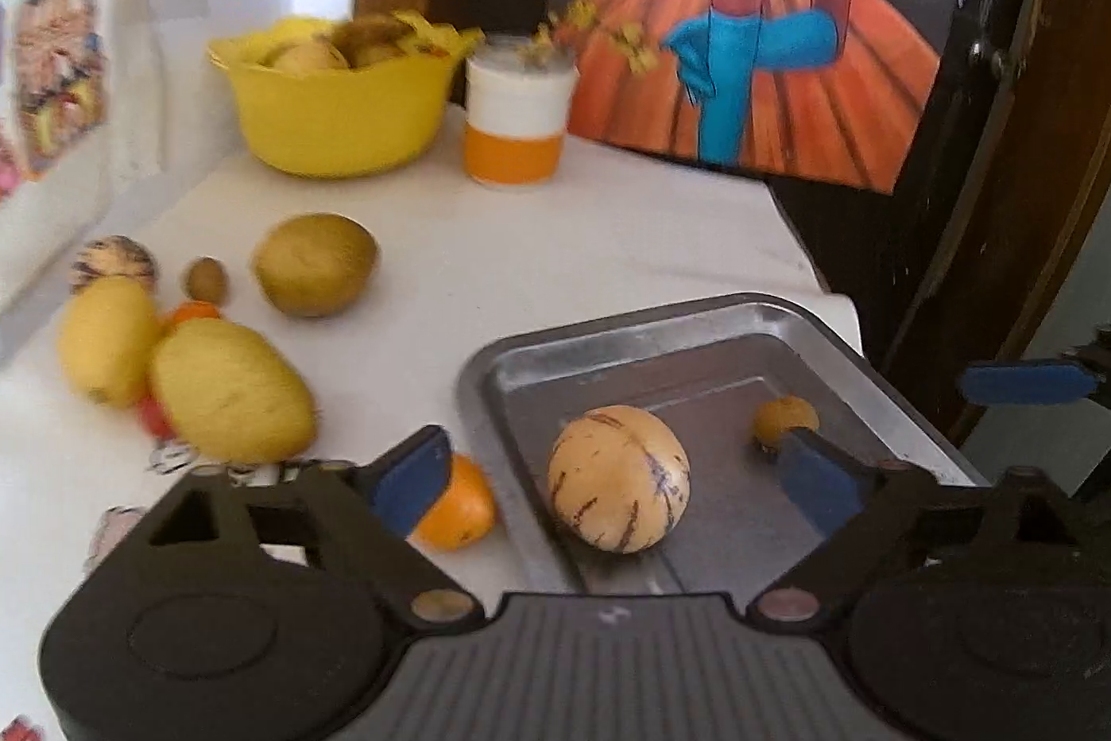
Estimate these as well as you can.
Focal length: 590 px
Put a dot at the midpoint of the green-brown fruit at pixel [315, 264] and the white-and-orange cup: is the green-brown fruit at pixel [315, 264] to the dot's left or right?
Left

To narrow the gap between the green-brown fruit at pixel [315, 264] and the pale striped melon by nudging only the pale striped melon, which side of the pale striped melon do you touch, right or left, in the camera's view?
Right

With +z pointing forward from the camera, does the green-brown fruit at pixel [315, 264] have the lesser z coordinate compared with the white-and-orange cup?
Yes

